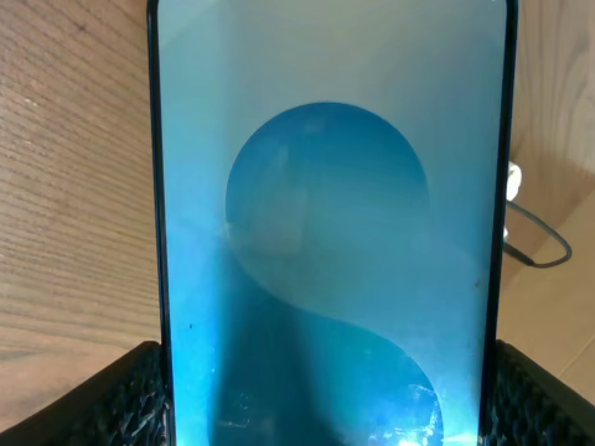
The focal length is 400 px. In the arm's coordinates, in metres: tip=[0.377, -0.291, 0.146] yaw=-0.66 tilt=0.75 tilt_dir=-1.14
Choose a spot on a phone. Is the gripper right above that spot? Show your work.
Phone: at (332, 100)
Going straight down, the gripper lands at: (327, 365)
Offset right in the image ≈ 0.019 m
Offset up in the image ≈ 0.053 m
Image right, in the arm's axes = (cos(yaw), sin(yaw)) = (cos(-0.66), sin(-0.66)) = (0.790, -0.613)
Image up, in the arm's axes = (-sin(yaw), cos(yaw)) = (0.613, 0.790)
Move = offset right · image right + offset up · image up = 0.019 · (0.790, -0.613) + 0.053 · (0.613, 0.790) = (0.047, 0.030) m
Target = tip + move = (0.377, -0.291) + (0.047, 0.030) = (0.424, -0.261) m
Length of the move = √(0.047² + 0.030²) = 0.056 m
Lined up (within 0.02 m)? 0.056 ≥ 0.02, so no
